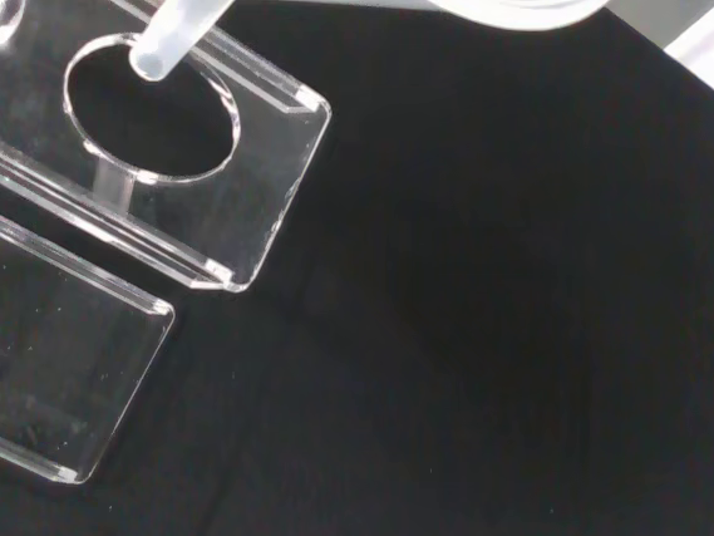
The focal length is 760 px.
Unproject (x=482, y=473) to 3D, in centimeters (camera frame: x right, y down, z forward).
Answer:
(7.2, 11.9, 43.9)

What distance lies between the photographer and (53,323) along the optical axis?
358mm

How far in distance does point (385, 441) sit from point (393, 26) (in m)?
0.323

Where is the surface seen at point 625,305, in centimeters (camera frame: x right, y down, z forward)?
(19.9, 2.8, 56.9)

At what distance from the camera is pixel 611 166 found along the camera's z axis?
642 mm

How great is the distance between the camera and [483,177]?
55.6 centimetres

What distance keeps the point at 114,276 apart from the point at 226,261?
0.205m

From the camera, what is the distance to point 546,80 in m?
0.650

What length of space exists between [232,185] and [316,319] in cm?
23.0

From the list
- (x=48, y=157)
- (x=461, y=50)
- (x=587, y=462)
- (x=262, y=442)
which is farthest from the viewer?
(x=461, y=50)

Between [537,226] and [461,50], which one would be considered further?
[461,50]

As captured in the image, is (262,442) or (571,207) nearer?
(262,442)

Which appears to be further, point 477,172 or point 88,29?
point 477,172

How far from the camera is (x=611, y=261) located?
0.585 metres

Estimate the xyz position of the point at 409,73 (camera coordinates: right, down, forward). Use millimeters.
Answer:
(39, -143, 568)

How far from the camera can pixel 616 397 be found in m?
0.521

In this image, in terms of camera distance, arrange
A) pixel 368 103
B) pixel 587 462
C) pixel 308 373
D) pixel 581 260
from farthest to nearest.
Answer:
1. pixel 581 260
2. pixel 368 103
3. pixel 587 462
4. pixel 308 373

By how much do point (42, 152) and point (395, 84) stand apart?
15.66 inches

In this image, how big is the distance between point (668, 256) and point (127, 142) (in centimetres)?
43.1

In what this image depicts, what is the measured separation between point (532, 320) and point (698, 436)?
0.152m

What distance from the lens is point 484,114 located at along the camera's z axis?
590 millimetres

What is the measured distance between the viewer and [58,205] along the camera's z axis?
188 mm

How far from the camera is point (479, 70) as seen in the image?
0.611 meters
